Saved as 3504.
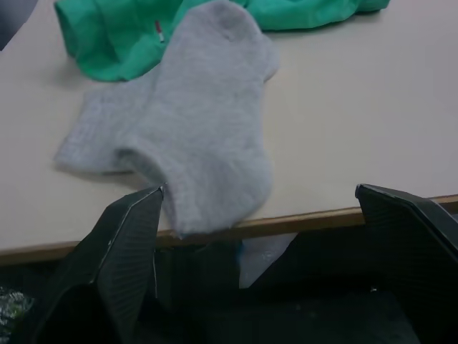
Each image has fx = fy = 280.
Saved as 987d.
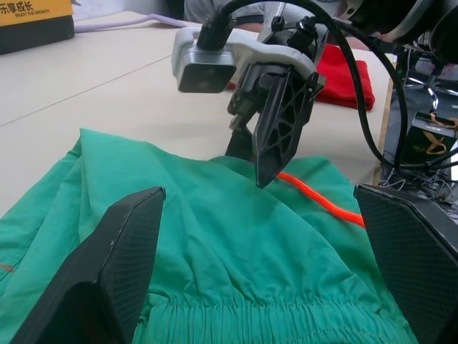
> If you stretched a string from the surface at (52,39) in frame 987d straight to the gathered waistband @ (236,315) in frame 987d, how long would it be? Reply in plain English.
Estimated: 64.0 cm.
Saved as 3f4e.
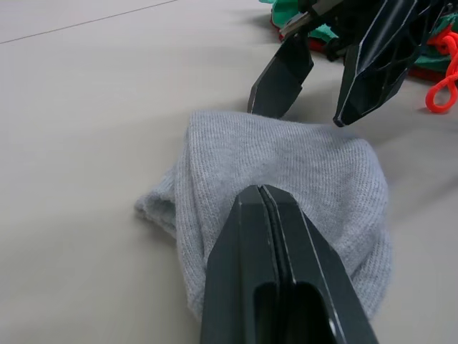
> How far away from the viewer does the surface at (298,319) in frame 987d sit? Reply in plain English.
The camera is 13.2 cm from the surface at (298,319) in frame 987d.
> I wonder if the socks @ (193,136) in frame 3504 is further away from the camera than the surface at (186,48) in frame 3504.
no
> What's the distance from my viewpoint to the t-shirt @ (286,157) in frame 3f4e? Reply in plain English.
Looks like 11.9 cm.
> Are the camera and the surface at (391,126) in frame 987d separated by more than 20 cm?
yes
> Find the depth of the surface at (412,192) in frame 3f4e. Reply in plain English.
It's about 14.1 cm away.
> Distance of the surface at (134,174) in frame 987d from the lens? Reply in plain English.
The surface at (134,174) in frame 987d sits about 17.7 cm away.
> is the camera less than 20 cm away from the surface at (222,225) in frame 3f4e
yes
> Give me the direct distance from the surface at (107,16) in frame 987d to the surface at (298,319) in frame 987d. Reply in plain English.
I get 88.4 cm.
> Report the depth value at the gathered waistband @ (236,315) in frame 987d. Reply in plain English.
13.3 cm, roughly.
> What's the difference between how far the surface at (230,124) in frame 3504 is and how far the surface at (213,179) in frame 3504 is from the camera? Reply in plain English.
Depth difference is 2.9 cm.
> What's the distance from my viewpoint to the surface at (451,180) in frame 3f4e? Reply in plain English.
Looks like 15.4 cm.
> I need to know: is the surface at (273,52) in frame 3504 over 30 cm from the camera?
no
